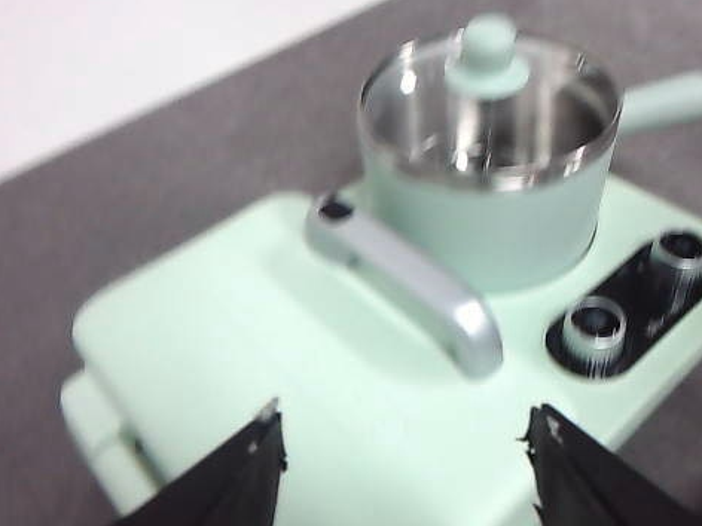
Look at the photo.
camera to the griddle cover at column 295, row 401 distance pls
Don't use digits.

Thirty-four centimetres

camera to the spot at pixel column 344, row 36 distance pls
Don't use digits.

Eighty centimetres

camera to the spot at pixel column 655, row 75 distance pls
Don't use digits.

Sixty-seven centimetres

